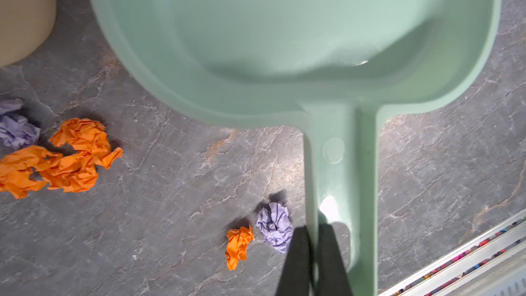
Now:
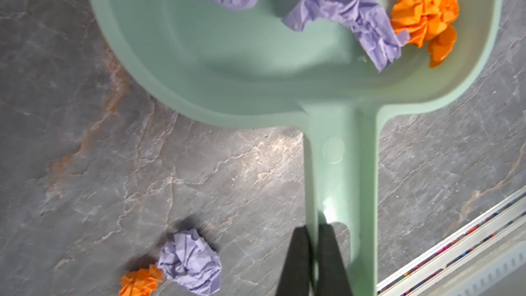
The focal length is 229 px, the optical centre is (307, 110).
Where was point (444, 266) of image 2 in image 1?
[460, 275]
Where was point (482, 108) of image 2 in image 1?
[486, 137]
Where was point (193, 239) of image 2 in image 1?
[282, 206]
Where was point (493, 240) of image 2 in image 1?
[503, 256]
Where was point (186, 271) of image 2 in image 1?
[276, 228]
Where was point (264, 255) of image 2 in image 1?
hidden
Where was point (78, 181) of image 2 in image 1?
[222, 157]
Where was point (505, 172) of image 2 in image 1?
[509, 191]
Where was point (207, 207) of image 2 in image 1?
[290, 187]
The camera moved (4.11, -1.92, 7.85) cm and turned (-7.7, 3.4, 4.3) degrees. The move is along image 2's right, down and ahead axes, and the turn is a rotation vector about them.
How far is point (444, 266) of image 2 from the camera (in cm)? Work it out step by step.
Same point in image 1: (460, 275)
Lens distortion: small, but non-square pixels can throw off triangulation
Estimated depth ~ 25.7 cm
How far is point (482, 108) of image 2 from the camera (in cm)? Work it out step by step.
Same point in image 1: (486, 137)
Lens distortion: small
With the camera's turn undone = (486, 137) rotated by (7.7, -3.4, -4.3) degrees = (465, 93)
Shift in x = 465 - 482 = -17 px
Pixels from centre = 465 - 307 = 158 px
Depth = (focal length * move right - pixels from centre * move ahead) / shift = (229 * 4.11 - 158 * 7.85) / (-17) = (941.19 - 1240.3) / (-17) = -299.11 / (-17) = 17.6 cm
